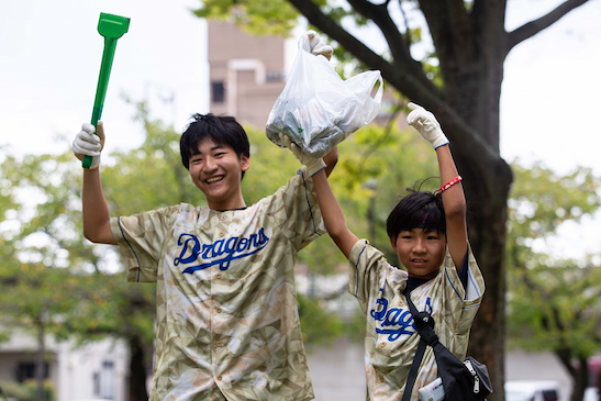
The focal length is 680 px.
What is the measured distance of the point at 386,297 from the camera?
2.67 m

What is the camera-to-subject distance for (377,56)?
15.4ft

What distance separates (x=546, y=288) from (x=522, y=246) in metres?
1.01

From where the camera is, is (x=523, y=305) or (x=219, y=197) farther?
(x=523, y=305)

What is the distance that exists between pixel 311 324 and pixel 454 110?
32.1ft

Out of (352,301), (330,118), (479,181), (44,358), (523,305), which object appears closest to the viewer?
(330,118)

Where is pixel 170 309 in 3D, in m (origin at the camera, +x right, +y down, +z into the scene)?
(-0.53, 0.44, 2.78)

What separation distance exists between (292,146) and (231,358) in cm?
85

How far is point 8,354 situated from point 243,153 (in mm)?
32083

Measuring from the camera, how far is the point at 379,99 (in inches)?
105

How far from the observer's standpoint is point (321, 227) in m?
2.83

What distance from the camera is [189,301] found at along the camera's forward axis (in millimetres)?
2749

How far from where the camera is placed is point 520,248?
14376 mm

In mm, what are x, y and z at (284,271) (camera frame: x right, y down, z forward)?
(-68, 293, 2806)

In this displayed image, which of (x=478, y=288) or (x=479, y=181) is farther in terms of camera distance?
(x=479, y=181)

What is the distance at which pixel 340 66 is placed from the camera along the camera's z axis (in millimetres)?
6906

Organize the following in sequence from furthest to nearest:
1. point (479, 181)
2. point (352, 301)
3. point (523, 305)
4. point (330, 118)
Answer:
1. point (352, 301)
2. point (523, 305)
3. point (479, 181)
4. point (330, 118)

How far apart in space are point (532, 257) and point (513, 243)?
0.81m

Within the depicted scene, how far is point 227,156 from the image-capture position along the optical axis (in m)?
2.84

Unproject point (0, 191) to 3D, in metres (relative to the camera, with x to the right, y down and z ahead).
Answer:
(-5.99, -0.18, 13.60)

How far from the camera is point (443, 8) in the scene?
16.1 feet

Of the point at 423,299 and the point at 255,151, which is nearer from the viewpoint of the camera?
the point at 423,299

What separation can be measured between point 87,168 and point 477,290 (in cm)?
163
